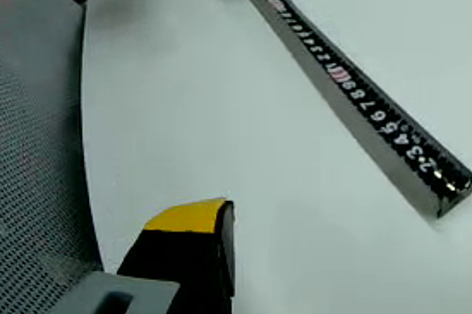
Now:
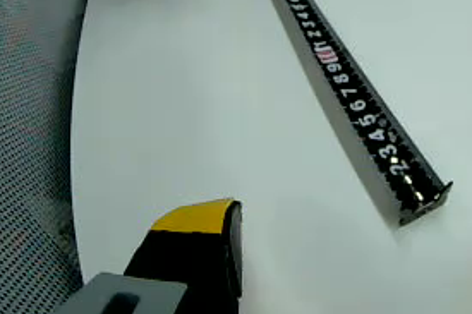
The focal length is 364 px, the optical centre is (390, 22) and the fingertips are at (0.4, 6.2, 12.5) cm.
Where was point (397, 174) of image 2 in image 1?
[427, 170]
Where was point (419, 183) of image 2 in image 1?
[449, 175]
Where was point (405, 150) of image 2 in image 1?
[431, 148]
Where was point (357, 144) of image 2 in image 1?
[385, 151]
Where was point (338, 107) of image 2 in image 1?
[361, 120]
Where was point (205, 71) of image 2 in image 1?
[218, 100]
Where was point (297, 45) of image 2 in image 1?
[308, 69]
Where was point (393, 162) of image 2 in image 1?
[422, 160]
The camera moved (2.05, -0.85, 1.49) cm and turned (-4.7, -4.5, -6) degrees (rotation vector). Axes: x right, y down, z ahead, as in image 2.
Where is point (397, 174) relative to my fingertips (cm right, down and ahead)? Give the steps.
Same point in image 1: (427, 170)
Lens distortion: large, but it mostly cancels out here
Corrected for the turn = (427, 170) rotated by (4.7, 4.5, 6) degrees = (441, 142)
Parallax in x = 441 - 397 = 44 px
Pixels from centre = 441 - 390 = 51 px
Depth = (focal length * move right - pixels from centre * move ahead) / parallax = (364 * 2.05 - 51 * 1.49) / 44 = (746.2 - 75.99) / 44 = 670.21 / 44 = 15.2 cm
Right of the camera ≈ 0.3 cm
Down from the camera ≈ 6.7 cm
From the fingertips = (right, down, depth) - fingertips = (0.3, 6.7, 15.2) - (0.4, 6.2, 12.5) = (-0.1, 0.5, 2.7) cm
Between the fingers? no
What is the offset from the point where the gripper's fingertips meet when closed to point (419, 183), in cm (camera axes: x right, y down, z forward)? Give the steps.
Same point in image 1: (449, 175)
Lens distortion: large, but it mostly cancels out here
Corrected for the turn = (449, 175) rotated by (4.7, 4.5, 6) degrees = (462, 149)
Parallax in x = 462 - 419 = 43 px
Pixels from centre = 462 - 390 = 72 px
Depth = (focal length * move right - pixels from centre * move ahead) / parallax = (364 * 2.05 - 72 * 1.49) / 43 = (746.2 - 107.28) / 43 = 638.92 / 43 = 14.9 cm
Right of the camera ≈ 1.3 cm
Down from the camera ≈ 7.1 cm
From the fingertips = (right, down, depth) - fingertips = (1.3, 7.1, 14.9) - (0.4, 6.2, 12.5) = (0.9, 0.9, 2.4) cm
Between the fingers? no
